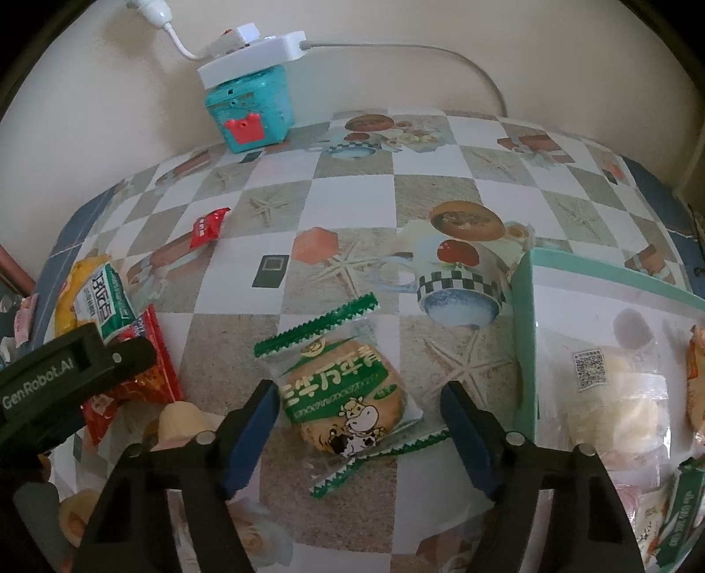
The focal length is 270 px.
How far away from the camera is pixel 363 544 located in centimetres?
9.0

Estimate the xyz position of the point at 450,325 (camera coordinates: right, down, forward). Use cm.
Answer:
(4.9, 0.7, 13.5)

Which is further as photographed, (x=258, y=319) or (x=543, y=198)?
(x=543, y=198)

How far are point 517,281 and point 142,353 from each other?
0.678ft

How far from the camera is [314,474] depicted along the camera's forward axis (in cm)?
10.9

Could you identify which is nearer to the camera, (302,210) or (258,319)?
(258,319)

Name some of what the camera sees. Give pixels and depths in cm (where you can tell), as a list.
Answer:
- biscuit pack (344,396): 10.5 cm
- bench (352,206): 18.2 cm
- plain cream wall (440,26)
- teal box (248,110): 20.0 cm
- tray (524,308): 11.4 cm
- white power strip (250,61)

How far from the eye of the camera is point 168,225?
0.208 metres

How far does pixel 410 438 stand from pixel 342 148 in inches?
9.52

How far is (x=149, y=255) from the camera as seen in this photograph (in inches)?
7.59

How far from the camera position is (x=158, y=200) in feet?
0.780

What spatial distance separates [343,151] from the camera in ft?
0.722

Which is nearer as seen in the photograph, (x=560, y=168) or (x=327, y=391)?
(x=327, y=391)

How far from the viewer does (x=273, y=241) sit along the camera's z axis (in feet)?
0.574

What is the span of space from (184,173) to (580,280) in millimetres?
409

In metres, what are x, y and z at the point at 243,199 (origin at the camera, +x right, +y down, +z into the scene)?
(-0.098, -0.096, 0.205)

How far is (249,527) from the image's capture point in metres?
0.096

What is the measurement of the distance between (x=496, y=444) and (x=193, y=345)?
16.5 cm
